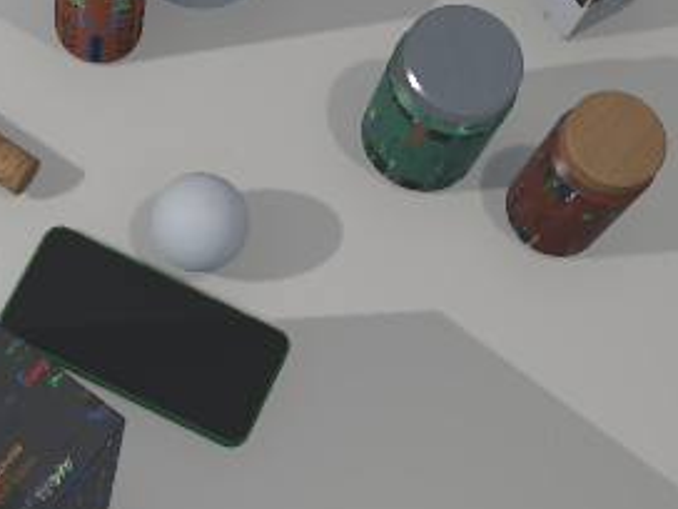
- What's the distance to the jar at (587, 173) from the camera position?
- about 78.7cm
- At what distance from the camera does the spot at pixel (150, 300) appear?
- about 81.8cm
- Give the depth of the spot at pixel (115, 430) relative to the camera.
- about 57.2cm
- Guess how far the spot at pixel (155, 3) is from the lens.
- about 89.5cm
- How far do you reckon the jar at (587, 173) is from the spot at pixel (93, 495)?
- about 32.0cm
